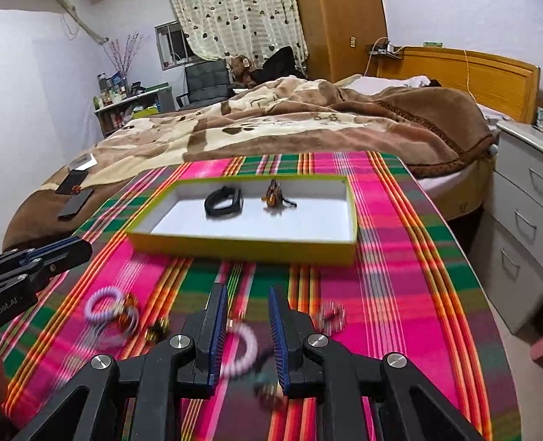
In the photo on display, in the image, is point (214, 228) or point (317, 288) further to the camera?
point (214, 228)

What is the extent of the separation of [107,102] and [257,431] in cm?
290.2

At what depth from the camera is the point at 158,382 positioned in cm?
5.4

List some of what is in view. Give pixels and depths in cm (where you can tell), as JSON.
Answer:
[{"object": "black band", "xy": [223, 201]}, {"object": "pink coil ring", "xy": [242, 350]}, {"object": "shallow tray", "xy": [248, 245], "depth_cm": 26.6}, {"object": "lilac coil ring", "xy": [104, 302]}]

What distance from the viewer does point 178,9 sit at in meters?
1.905

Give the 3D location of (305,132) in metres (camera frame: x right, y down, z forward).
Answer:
(0.117, -0.295, 0.838)

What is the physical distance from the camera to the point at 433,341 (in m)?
0.173

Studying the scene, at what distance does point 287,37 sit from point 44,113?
239.7 cm

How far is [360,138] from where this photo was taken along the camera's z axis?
29.80 inches

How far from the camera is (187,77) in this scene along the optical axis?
2.316 m

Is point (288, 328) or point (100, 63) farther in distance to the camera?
point (100, 63)

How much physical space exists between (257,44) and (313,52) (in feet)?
2.119

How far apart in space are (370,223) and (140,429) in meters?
0.322

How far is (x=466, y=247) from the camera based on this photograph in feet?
2.622

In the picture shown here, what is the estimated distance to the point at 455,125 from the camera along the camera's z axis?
0.661 m

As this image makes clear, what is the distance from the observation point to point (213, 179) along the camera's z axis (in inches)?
15.99

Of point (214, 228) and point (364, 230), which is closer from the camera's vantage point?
point (364, 230)

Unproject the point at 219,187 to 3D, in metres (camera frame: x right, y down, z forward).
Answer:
(-0.082, -0.053, 0.406)
